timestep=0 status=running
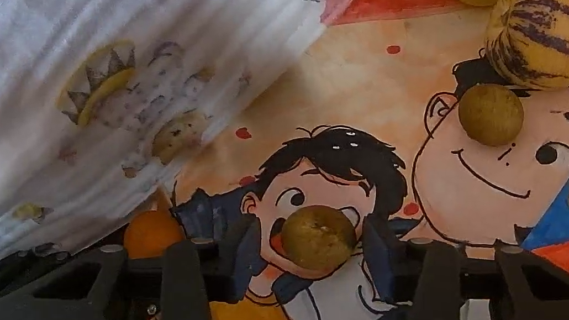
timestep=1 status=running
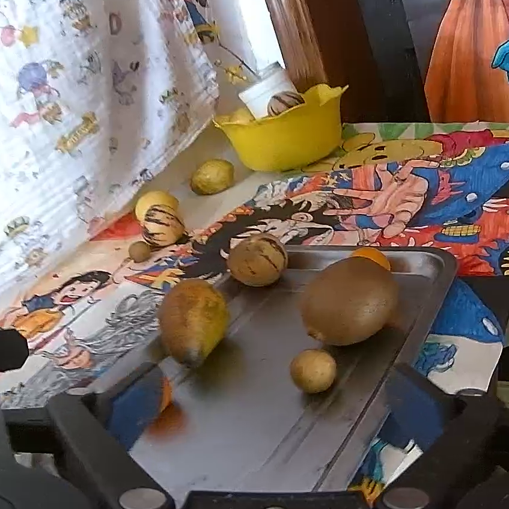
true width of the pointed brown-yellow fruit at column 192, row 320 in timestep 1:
50 millimetres
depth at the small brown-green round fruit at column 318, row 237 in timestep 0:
152 millimetres
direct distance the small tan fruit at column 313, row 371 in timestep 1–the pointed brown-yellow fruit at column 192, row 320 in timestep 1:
95 millimetres
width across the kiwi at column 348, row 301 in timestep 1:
62 millimetres
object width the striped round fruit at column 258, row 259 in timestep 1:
47 millimetres
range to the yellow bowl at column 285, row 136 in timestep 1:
615 millimetres
